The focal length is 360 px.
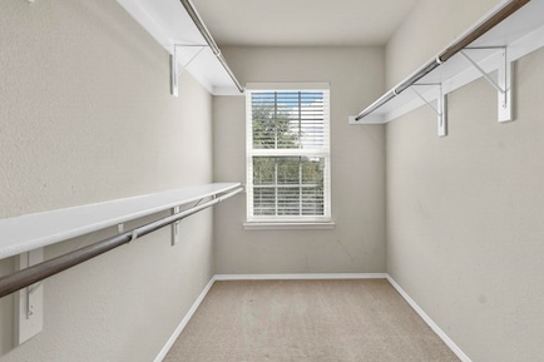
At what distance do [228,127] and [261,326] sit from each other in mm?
1905

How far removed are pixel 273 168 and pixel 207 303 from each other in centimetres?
143

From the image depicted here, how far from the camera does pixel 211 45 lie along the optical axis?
2006 mm

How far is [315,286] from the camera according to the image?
132 inches

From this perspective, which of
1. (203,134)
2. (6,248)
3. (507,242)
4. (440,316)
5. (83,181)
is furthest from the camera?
(203,134)

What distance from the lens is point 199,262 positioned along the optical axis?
3039 mm

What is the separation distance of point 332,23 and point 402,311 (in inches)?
93.6

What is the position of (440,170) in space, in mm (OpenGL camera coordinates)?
(1091, 66, -2259)

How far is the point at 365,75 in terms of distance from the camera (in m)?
3.53

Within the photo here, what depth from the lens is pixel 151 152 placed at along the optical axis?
1920 millimetres

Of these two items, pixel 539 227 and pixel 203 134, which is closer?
pixel 539 227

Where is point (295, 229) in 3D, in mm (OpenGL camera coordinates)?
(239, -485, -3588)

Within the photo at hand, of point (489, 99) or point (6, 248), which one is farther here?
point (489, 99)

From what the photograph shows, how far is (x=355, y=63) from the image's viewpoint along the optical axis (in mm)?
3523

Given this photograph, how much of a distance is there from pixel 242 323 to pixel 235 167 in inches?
60.8

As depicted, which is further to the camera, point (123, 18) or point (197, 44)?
point (197, 44)

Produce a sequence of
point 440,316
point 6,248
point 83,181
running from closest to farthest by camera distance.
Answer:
point 6,248, point 83,181, point 440,316

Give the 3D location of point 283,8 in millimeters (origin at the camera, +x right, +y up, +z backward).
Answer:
(95, 1314, -2678)

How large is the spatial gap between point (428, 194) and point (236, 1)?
1.97 metres

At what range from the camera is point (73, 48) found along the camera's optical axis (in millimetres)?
1232

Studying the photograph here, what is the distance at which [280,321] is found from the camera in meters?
2.59

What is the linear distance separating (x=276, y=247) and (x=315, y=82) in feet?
5.58

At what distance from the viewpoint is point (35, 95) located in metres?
1.05
